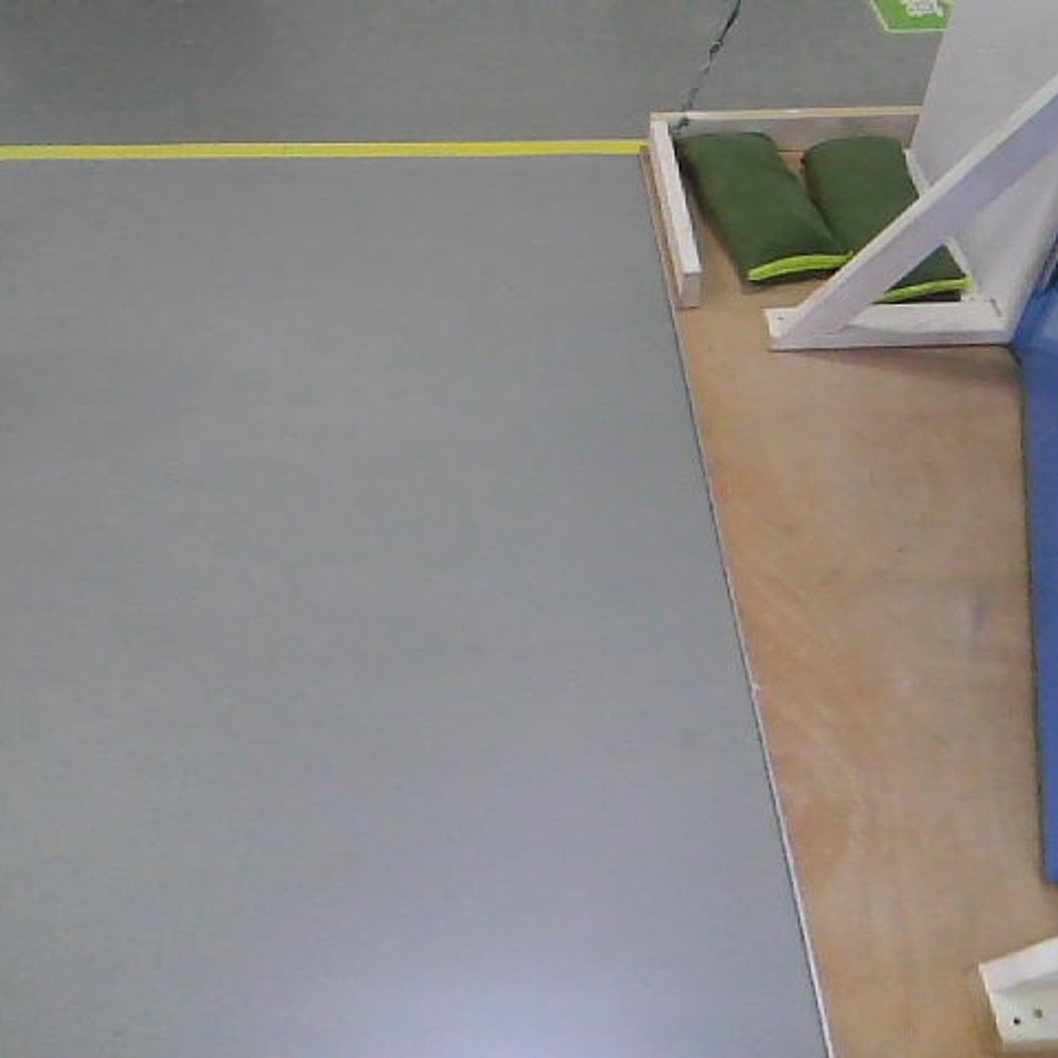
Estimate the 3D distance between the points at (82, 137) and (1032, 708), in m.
2.271
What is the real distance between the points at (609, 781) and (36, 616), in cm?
87.8
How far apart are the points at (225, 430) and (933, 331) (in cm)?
124.9
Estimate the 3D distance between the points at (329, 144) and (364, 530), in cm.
109.9
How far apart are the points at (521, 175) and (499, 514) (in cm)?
102.4
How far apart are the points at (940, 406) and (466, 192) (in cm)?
103.6
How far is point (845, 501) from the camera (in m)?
1.679
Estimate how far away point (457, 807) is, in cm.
137.7
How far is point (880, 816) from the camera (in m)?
1.359
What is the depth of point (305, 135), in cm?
238.6
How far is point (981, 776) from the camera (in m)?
1.382
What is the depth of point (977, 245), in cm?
197.4
